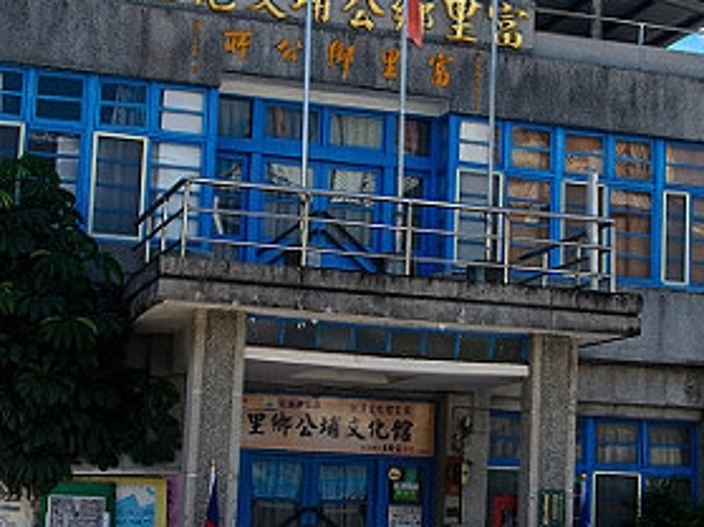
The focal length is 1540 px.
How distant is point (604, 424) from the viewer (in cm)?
2116

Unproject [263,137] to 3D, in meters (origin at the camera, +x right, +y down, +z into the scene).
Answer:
(-1.15, -1.64, 20.09)

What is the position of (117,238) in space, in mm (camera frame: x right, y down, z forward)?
(-2905, -314, 19197)

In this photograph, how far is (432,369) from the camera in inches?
686

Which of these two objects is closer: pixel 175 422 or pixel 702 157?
pixel 175 422

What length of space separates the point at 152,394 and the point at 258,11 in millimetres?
5383

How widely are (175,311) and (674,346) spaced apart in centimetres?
779

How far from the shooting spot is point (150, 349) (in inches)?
746

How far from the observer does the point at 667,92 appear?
70.7 feet

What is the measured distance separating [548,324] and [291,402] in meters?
4.11

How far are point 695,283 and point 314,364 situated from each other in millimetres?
6976

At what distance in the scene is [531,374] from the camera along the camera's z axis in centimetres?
1753

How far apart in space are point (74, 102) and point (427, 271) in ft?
16.9

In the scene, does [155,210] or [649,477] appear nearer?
[155,210]

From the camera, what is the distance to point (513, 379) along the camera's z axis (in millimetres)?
18150

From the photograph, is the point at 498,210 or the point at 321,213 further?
the point at 321,213

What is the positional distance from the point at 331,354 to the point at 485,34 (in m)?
5.91

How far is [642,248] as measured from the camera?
21.3m

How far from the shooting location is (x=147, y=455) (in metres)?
17.8

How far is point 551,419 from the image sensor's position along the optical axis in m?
17.5

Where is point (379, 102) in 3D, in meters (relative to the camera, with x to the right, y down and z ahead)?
(0.37, -2.16, 20.51)
